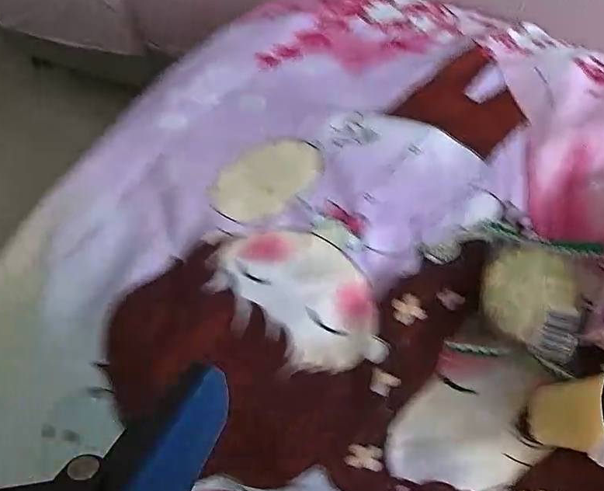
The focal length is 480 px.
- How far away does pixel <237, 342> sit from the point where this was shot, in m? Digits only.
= 0.235
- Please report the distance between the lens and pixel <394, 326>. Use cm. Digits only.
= 23.1
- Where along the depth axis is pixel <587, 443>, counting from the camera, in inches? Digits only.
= 6.1
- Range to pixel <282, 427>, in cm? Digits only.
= 21.1
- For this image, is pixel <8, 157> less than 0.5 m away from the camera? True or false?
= False.
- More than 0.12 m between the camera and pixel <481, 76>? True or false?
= True.
